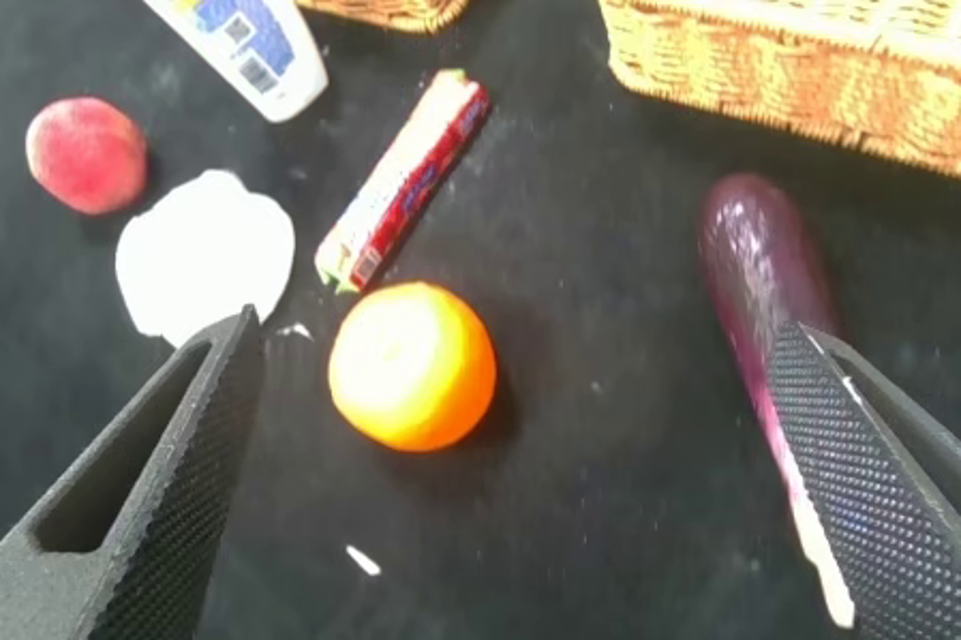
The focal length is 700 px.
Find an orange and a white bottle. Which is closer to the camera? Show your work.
Orange: pixel (414, 364), depth ≈ 29.2 cm
White bottle: pixel (234, 13), depth ≈ 37.4 cm
Comparison: 29.2 < 37.4
Closer to the camera: orange
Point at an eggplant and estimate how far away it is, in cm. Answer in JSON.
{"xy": [760, 255], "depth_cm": 26.1}
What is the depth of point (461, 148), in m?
0.379
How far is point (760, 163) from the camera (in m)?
0.310
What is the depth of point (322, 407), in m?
0.365
